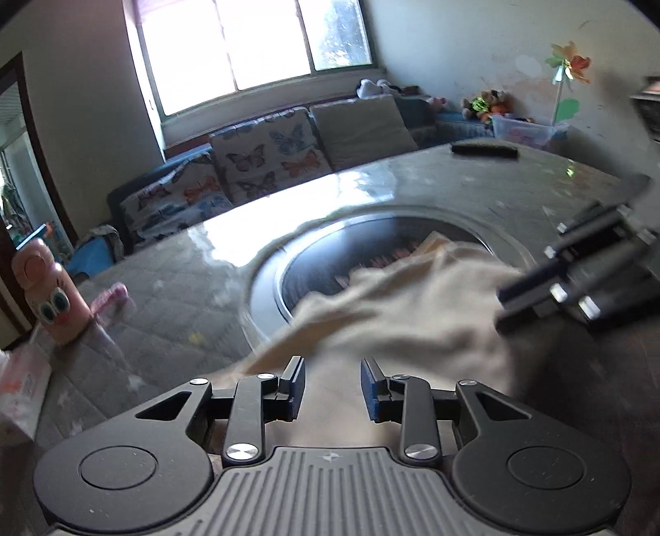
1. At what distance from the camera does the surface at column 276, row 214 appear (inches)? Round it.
Approximately 19 in.
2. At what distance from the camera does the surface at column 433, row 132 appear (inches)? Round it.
Approximately 77 in.
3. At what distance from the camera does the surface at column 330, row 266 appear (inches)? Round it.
Approximately 13 in.
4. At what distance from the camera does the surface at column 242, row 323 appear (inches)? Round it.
Approximately 11 in.
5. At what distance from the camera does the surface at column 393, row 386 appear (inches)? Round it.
Approximately 4 in.
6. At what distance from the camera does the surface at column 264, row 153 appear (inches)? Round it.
Approximately 64 in.
